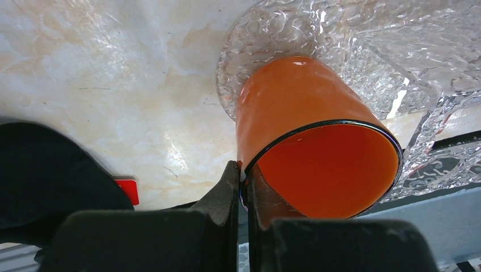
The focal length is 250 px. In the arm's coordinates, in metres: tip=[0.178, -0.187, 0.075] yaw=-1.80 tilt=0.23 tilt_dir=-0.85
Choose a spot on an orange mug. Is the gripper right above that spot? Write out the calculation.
Orange mug: at (324, 151)
Spot straight below the gripper: (233, 108)
Error right in the picture ≈ 0.061 m
Error up in the picture ≈ -0.011 m
Picture right, in the arm's axes = (cos(yaw), sin(yaw)) = (cos(-1.80), sin(-1.80)) = (-0.227, -0.974)
Picture up, in the arm's axes = (-sin(yaw), cos(yaw)) = (0.974, -0.227)
Move = error right × picture right + error up × picture up = 0.061 × (-0.227, -0.974) + (-0.011) × (0.974, -0.227) = (-0.025, -0.057) m
New position = tip + move = (0.178, -0.187) + (-0.025, -0.057) = (0.153, -0.244) m
Length of the move = √((-0.025)² + (-0.057)²) = 0.062 m
Lined up (within 0.02 m)? 0.062 ≥ 0.02, so no
